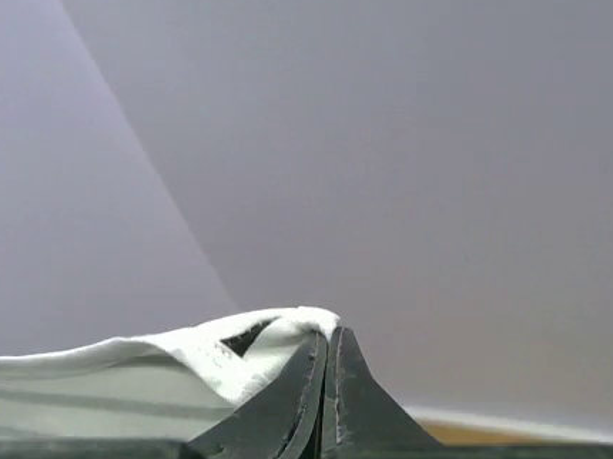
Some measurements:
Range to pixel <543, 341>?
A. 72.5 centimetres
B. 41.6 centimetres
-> A.
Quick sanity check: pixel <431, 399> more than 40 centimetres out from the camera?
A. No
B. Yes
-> B.
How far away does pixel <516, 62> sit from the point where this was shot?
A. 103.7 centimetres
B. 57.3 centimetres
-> B.
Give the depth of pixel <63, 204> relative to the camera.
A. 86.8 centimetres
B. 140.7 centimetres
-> A.
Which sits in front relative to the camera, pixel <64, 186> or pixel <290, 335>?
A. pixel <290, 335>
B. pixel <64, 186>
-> A.
